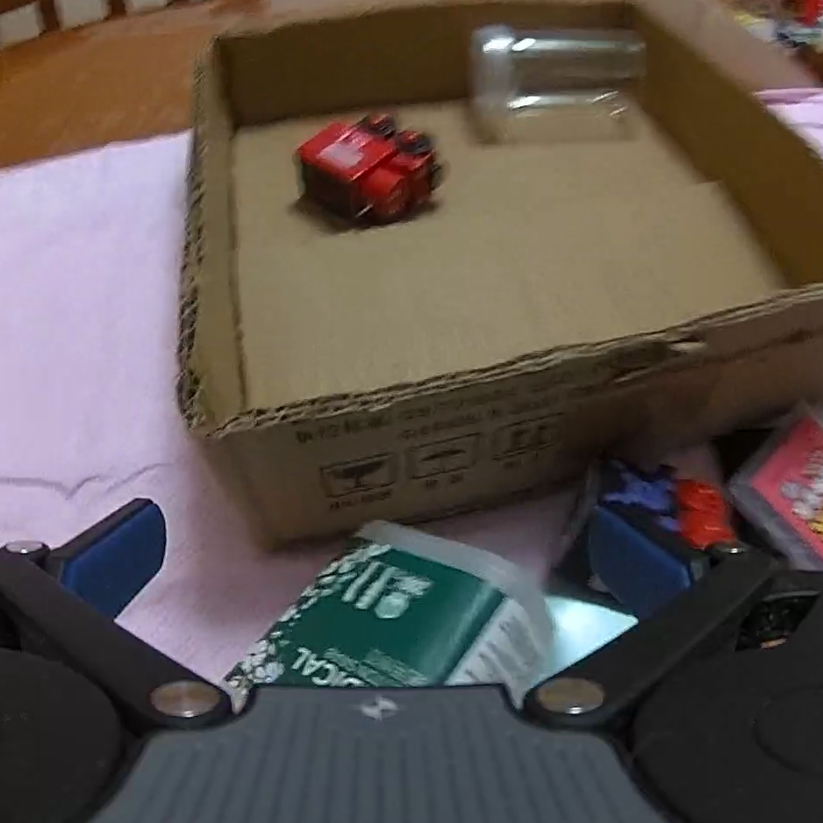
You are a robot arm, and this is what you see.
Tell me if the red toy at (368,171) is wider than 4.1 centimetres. Yes.
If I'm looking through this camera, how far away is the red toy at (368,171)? 26.9 centimetres.
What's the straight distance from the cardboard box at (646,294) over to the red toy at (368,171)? 12.7 centimetres.
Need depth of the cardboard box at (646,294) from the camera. 25.4 centimetres.
